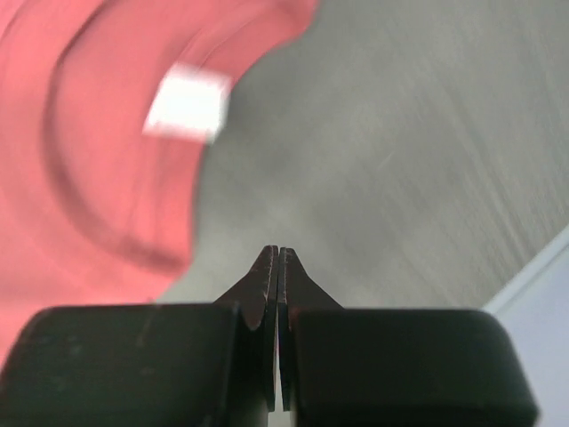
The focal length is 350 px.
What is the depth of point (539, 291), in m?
0.359
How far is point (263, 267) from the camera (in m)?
0.116
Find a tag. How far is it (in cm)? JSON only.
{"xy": [188, 108], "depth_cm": 17.7}
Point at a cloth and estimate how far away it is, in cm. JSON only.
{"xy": [95, 193], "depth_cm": 17.4}
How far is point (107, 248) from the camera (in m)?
0.183
